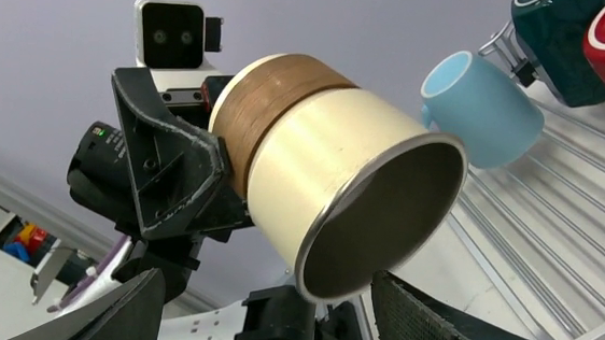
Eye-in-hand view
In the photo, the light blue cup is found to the right of the gripper.
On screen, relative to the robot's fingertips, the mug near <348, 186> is higher.
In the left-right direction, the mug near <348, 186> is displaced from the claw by 1 inch right.
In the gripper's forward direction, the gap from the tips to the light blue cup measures 10 inches.
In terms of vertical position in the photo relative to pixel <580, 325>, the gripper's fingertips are further up.
